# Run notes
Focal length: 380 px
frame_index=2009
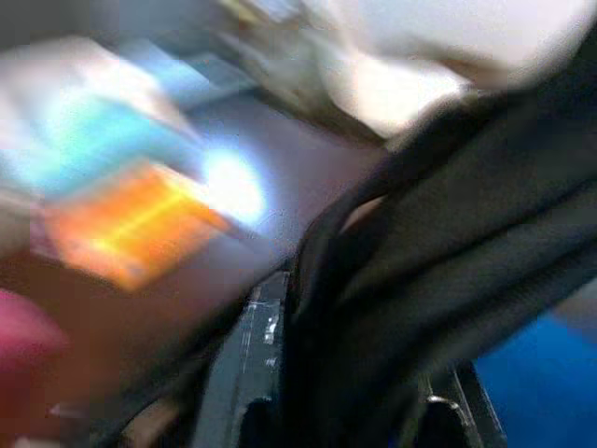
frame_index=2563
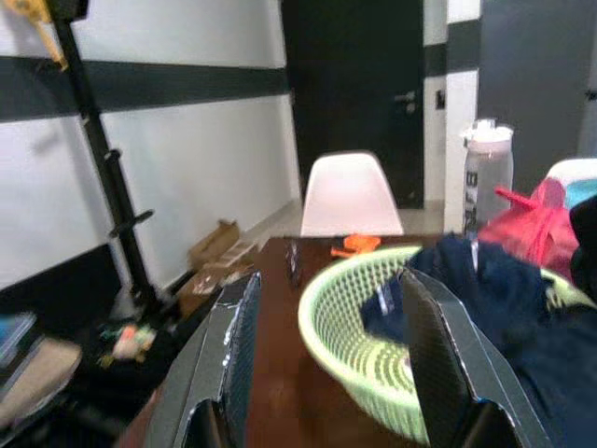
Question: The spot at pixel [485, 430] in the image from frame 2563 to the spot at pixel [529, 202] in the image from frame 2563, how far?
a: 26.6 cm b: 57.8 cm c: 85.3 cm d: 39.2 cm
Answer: b

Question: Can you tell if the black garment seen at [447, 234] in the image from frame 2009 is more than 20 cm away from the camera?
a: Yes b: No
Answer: b

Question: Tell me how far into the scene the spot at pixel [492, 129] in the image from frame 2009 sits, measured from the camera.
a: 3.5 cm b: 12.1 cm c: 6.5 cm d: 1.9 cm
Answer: c

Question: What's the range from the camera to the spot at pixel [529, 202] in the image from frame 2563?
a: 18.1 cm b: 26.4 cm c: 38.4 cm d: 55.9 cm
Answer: d

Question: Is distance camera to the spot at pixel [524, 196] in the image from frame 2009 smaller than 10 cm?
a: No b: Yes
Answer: b

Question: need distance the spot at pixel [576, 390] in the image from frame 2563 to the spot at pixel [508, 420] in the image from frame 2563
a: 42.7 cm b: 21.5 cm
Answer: b

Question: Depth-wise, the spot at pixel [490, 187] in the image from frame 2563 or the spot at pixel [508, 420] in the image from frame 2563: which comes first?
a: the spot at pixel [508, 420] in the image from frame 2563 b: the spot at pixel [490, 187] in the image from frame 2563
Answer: a

